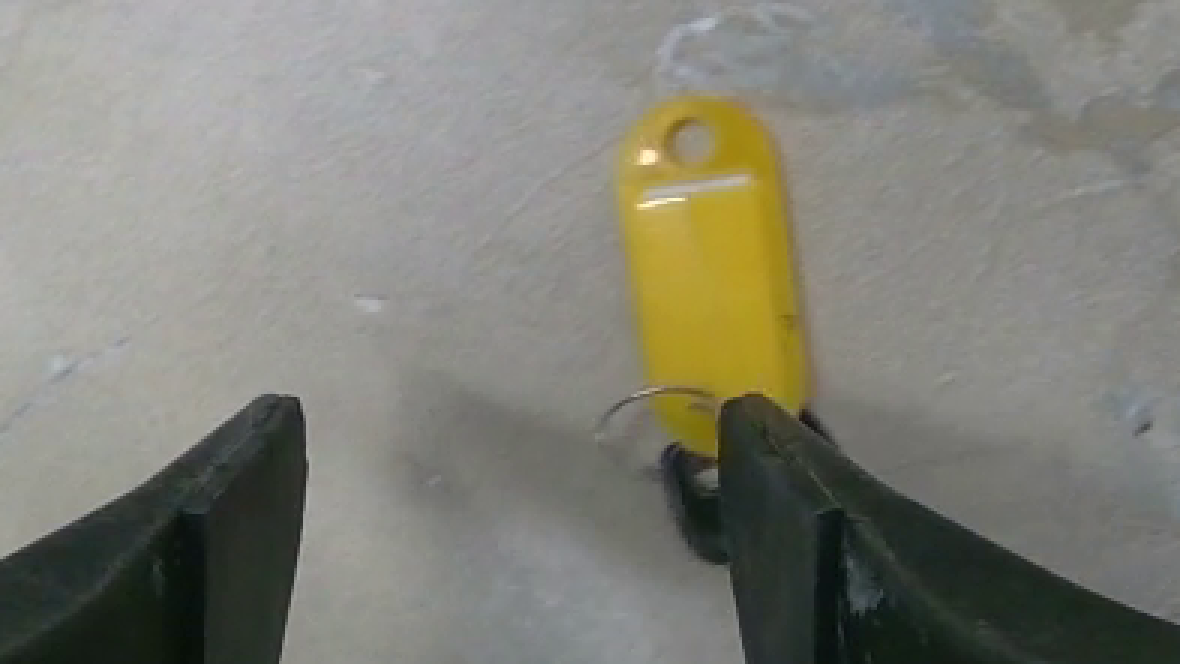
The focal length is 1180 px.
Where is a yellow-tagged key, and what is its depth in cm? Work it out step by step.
Pixel: (701, 193)
Opposite edges: (632, 286), (790, 262)
Size in the image = √((790 - 632)² + (286 - 262)²) = 160 px
Actual size ≈ 2.1 cm
Depth = focal length · actual size / size in the image = 1180 · 2.1 / 160 = 15.5 cm
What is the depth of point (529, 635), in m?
0.177
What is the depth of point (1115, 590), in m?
0.158
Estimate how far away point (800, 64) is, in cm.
15.6
